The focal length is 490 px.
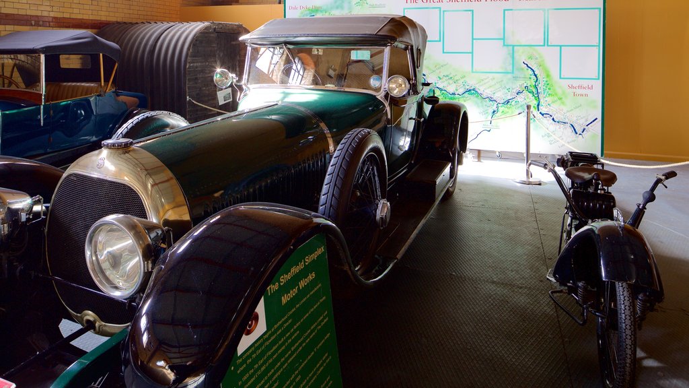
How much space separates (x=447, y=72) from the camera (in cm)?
739

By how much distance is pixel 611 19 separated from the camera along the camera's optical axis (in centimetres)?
700

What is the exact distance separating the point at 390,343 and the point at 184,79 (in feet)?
19.8

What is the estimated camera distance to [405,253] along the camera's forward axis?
12.9 feet

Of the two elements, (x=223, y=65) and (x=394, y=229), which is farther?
(x=223, y=65)

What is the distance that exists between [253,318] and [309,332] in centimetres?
35

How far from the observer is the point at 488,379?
241 centimetres

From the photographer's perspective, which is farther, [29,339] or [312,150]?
[312,150]

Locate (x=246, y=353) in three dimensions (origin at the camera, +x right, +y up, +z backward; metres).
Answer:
(-0.29, -0.48, -1.46)

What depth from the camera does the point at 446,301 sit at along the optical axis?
125 inches

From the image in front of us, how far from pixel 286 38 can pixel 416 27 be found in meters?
1.18

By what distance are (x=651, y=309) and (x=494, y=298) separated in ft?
3.48

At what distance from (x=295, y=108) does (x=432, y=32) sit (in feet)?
16.5

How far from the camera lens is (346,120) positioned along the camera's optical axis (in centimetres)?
312

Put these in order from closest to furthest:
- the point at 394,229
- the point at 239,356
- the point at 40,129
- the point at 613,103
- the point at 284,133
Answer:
the point at 239,356, the point at 284,133, the point at 394,229, the point at 40,129, the point at 613,103

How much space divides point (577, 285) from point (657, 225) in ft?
7.95

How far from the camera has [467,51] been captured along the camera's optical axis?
23.7 feet

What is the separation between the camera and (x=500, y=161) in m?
7.22

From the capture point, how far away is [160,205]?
1898 millimetres

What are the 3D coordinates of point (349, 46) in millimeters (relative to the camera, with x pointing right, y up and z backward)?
(36, 1062, -3508)

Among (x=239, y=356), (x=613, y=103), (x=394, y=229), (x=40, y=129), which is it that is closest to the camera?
(x=239, y=356)

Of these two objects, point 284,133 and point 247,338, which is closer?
point 247,338

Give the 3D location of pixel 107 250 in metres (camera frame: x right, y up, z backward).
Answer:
(-0.84, -0.20, -1.73)
